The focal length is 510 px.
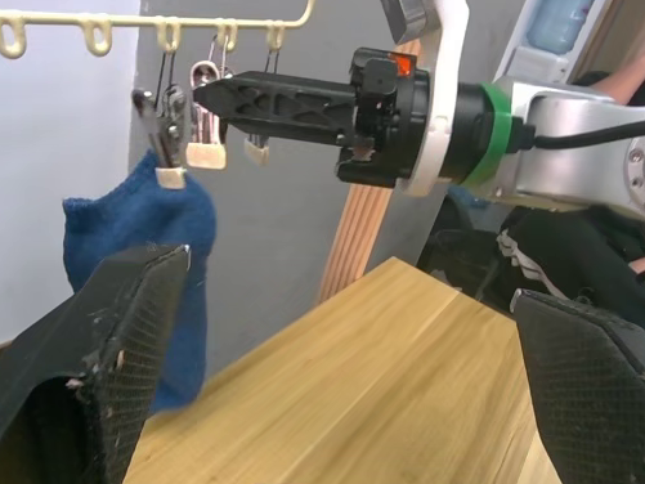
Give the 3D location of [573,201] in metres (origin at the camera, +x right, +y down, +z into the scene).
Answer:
(0.123, -0.020, 0.248)

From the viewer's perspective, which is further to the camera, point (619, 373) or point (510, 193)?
point (510, 193)

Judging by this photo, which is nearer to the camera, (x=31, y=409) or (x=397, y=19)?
(x=31, y=409)

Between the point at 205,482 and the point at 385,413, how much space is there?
16.4cm

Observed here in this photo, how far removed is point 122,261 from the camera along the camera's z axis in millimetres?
82

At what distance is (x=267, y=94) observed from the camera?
23.1 centimetres

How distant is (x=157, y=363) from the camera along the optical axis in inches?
3.36

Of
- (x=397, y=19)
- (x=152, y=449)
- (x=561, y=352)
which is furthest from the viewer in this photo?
(x=152, y=449)

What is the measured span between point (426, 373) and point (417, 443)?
0.09 m

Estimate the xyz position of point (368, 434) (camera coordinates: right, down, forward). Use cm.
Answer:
(3.8, 15.7, 40.8)

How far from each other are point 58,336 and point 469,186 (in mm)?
224

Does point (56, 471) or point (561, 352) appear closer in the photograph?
point (56, 471)

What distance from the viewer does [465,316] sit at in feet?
1.95

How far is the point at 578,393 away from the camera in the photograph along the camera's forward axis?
0.08 meters

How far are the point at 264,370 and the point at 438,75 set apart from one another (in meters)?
0.31

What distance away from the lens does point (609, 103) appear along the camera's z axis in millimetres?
232

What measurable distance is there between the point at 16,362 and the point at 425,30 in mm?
224

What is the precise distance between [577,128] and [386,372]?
0.31 metres

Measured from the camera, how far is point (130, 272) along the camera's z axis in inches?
3.08

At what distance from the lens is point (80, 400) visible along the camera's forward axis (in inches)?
2.37

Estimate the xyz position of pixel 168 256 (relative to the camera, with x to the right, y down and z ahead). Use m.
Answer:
(-0.027, 0.003, 0.089)

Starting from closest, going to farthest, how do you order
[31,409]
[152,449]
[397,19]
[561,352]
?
[31,409] → [561,352] → [397,19] → [152,449]

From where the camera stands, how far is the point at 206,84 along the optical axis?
0.23m
